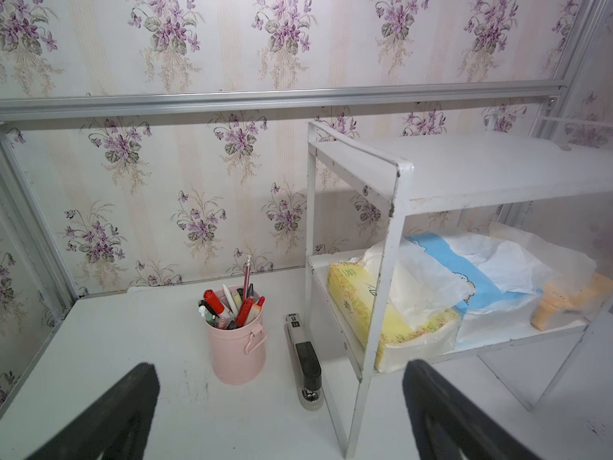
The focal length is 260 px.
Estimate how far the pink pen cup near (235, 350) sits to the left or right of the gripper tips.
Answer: Left: 69 millimeters.
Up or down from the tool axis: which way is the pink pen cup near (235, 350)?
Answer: Down.
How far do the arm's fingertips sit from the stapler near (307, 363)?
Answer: 321 millimeters.
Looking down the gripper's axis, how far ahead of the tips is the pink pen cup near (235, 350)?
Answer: 200 millimeters.
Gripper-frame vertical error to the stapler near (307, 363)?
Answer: Down: 253 millimeters.
